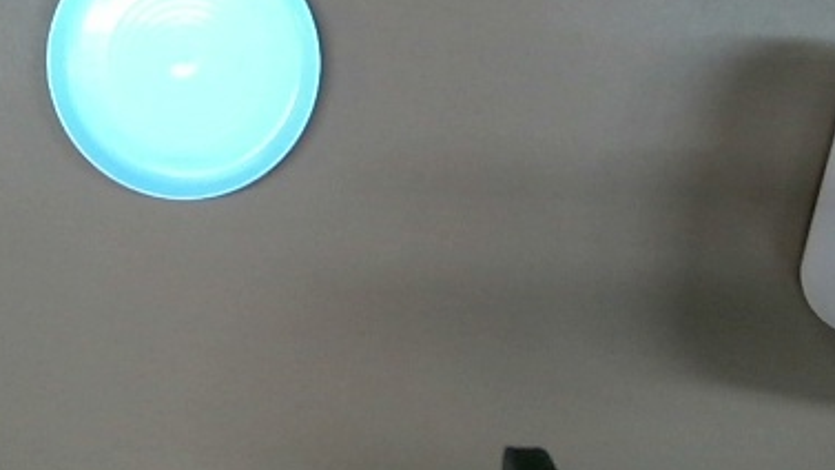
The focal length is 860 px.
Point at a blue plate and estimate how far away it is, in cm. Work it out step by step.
Position in the image: (182, 63)
Edges: (47, 62), (322, 62)
Apparent span = 322 - 47 = 275 px
Real span ≈ 18.6 cm
Depth = focal length * real span / apparent span = 860 * 18.6 / 275 = 58.2 cm
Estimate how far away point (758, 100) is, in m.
0.606
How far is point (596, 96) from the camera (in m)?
0.605
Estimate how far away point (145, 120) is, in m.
0.598
